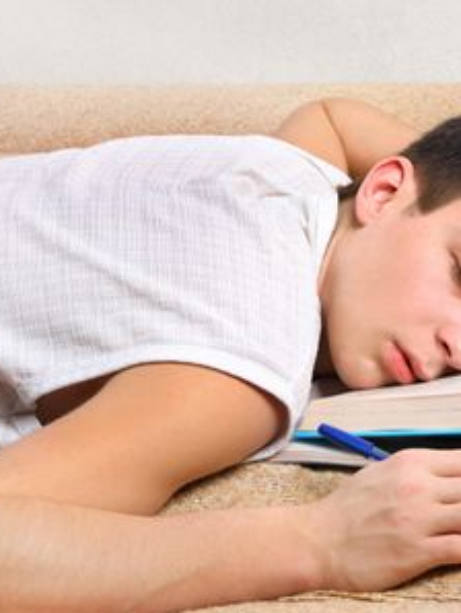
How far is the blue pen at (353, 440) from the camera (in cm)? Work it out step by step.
Edge pixels: (317, 428), (387, 457)
Physical size parallel to the image plane ≈ 6.4 cm
Apparent size = sqrt((387 - 317)^2 + (457 - 428)^2) = 76 px
Focal length ≈ 1430 px
Distance = focal length * physical size / apparent size = 1430 * 6.4 / 76 = 120.4 cm
